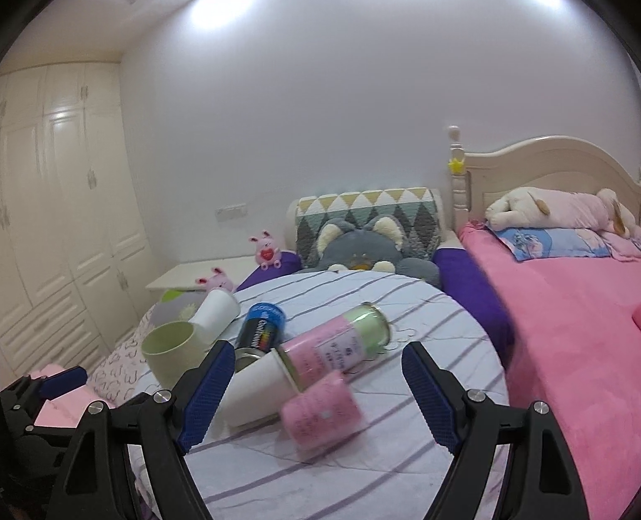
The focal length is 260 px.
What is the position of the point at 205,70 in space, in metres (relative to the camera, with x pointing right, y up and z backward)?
(-0.698, 1.196, -1.154)

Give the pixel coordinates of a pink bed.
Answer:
[592,346]

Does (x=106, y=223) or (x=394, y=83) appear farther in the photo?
(x=106, y=223)

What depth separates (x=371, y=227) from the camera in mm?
1059

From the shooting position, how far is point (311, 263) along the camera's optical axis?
1.184 m

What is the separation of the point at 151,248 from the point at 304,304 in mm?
1974

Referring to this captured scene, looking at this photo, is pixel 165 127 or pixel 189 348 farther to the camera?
pixel 165 127

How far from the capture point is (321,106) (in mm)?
1135

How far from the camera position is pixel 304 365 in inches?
10.38

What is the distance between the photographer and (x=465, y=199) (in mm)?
1111

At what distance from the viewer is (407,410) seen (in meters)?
0.230

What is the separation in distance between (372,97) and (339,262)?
82.8cm

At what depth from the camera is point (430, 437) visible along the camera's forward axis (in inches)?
7.50

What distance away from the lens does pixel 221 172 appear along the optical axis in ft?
4.664

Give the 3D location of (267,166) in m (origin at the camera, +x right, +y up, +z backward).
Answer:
(-0.294, 0.525, -1.343)

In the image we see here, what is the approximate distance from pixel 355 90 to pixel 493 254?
0.975 meters

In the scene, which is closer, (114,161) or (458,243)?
(458,243)

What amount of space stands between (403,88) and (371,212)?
0.658 m
